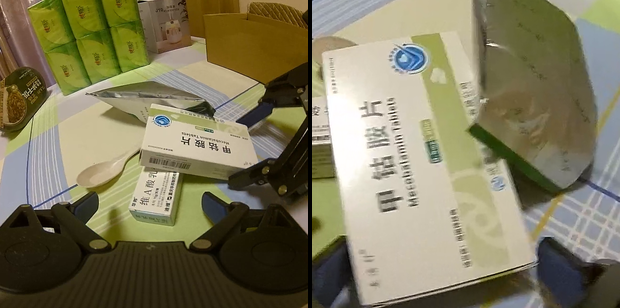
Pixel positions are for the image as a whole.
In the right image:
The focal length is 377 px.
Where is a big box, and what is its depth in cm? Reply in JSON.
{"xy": [432, 167], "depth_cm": 15.3}
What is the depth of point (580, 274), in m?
0.100
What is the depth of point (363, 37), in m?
0.286
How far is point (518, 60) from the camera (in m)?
0.172
